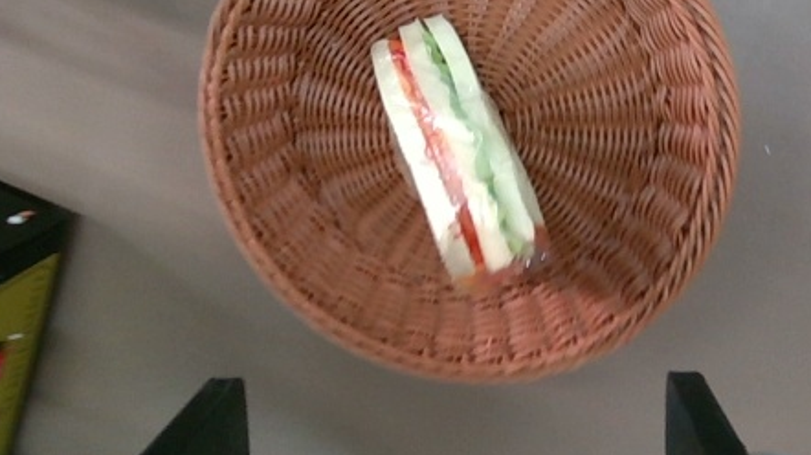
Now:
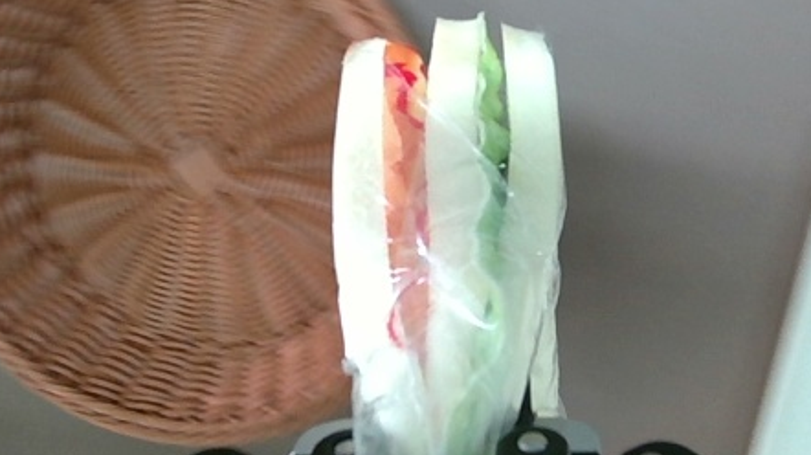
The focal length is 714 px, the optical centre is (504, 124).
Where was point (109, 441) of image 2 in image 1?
[309, 347]
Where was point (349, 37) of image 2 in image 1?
[640, 28]
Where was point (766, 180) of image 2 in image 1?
out of view
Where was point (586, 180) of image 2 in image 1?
out of view
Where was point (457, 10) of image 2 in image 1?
[744, 19]
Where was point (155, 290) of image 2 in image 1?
[392, 226]
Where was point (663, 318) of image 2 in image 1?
out of view
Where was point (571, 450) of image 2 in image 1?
on the gripper
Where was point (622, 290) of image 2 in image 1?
out of view
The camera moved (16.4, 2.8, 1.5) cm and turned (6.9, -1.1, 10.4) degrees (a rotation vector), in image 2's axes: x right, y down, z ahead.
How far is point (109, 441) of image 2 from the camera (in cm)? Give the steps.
In image 1: (309, 347)
Lens distortion: small
Corrected for the turn = (309, 347) rotated by (-6.9, 1.1, -10.4) degrees = (368, 476)
Shift in x = 368 − 109 = 259 px
Pixels from centre = 368 − 504 = -136 px
Depth = (focal length × move right − pixels from centre × move ahead) / shift = (714 × 16.4 − (-136) × 1.5) / 259 = (11709.6 − (-204)) / 259 = 11913.6 / 259 = 46.0 cm
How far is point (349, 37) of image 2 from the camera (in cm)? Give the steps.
In image 1: (640, 28)
Lens distortion: small
Corrected for the turn = (640, 28) rotated by (-6.9, 1.1, -10.4) degrees = (641, 90)
Shift in x = 641 − 349 = 292 px
Pixels from centre = 641 − 504 = 137 px
Depth = (focal length × move right − pixels from centre × move ahead) / shift = (714 × 16.4 − 137 × 1.5) / 292 = (11709.6 − 205.5) / 292 = 11504.1 / 292 = 39.4 cm
